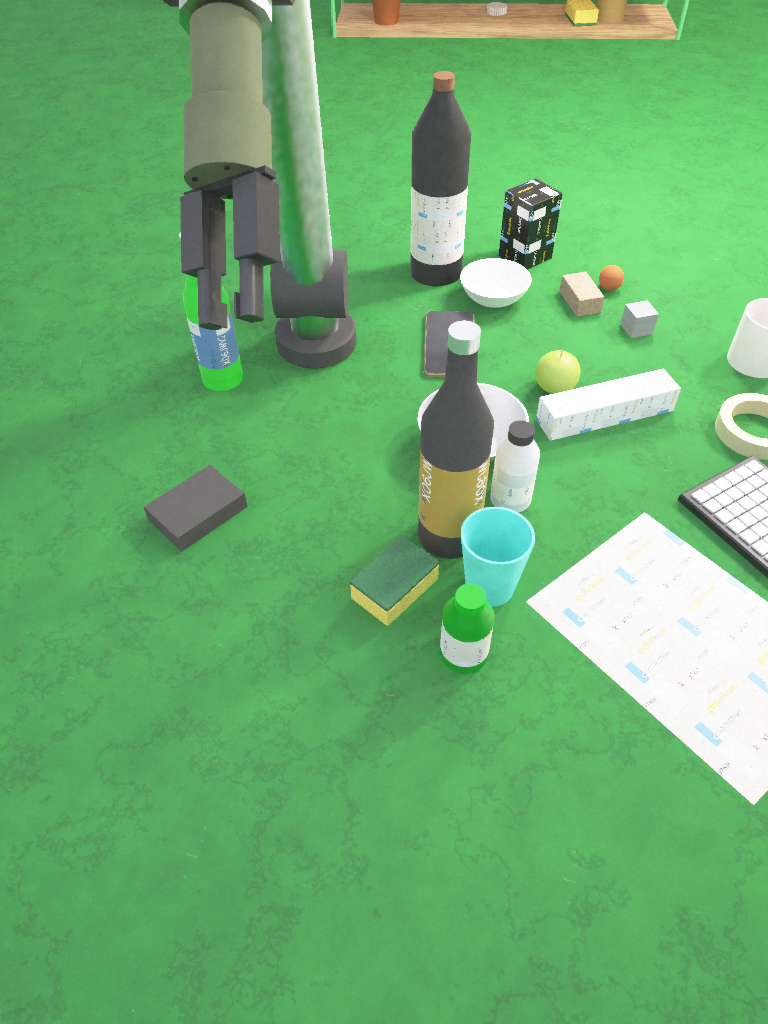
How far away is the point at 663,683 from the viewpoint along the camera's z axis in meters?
0.812

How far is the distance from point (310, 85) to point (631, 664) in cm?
72.1

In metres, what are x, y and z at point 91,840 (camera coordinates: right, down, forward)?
(-0.271, 0.304, 0.717)

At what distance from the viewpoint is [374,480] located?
1.008 m

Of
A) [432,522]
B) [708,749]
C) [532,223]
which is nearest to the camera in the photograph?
[708,749]

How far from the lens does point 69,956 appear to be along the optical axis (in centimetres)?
65.5

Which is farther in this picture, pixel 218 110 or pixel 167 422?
pixel 167 422

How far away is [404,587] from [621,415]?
1.385 ft

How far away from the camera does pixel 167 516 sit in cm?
93.7

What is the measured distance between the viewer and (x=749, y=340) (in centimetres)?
109.9

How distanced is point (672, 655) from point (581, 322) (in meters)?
0.598

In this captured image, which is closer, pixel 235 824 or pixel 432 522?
pixel 235 824

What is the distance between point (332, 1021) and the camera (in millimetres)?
622

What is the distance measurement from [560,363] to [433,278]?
0.323m

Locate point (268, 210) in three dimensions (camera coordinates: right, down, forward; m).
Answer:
(-0.087, -0.228, 0.586)

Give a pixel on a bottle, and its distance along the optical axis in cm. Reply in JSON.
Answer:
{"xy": [466, 630], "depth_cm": 76.4}

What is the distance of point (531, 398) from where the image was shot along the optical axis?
110.7 centimetres

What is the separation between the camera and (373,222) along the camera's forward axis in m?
1.431
